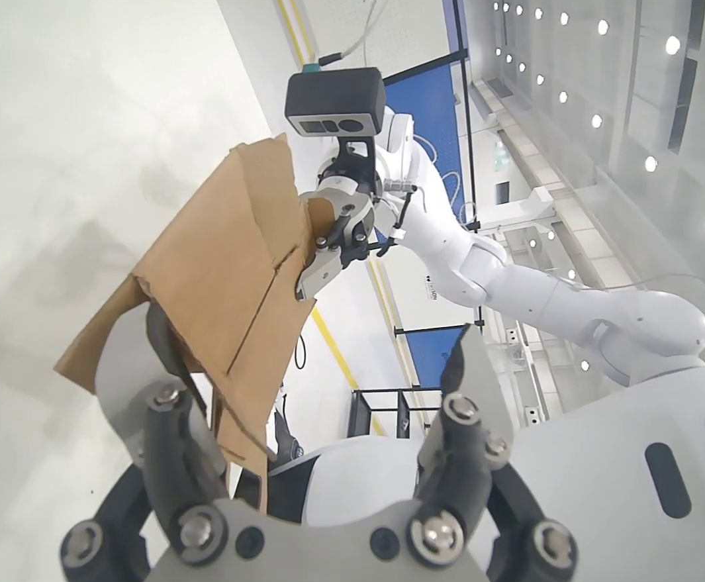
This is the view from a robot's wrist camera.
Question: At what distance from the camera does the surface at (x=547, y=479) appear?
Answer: 0.35 meters

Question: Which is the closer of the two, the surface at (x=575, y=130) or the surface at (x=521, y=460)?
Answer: the surface at (x=521, y=460)

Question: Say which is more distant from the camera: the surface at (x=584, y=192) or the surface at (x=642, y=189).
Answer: the surface at (x=584, y=192)

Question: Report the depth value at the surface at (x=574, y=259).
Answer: 5.09 meters

